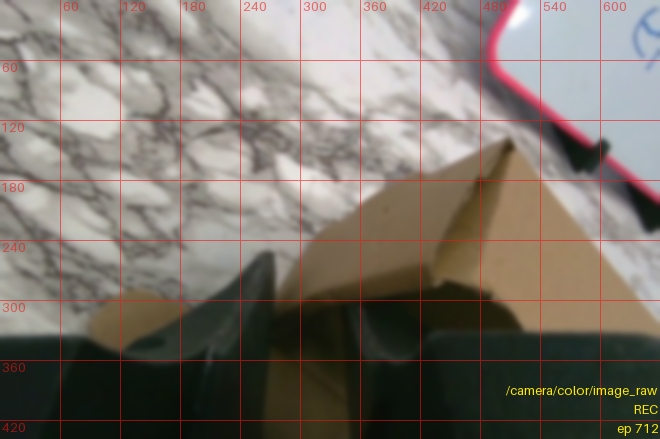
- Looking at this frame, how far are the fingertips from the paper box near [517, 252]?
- Looks like 75 millimetres.
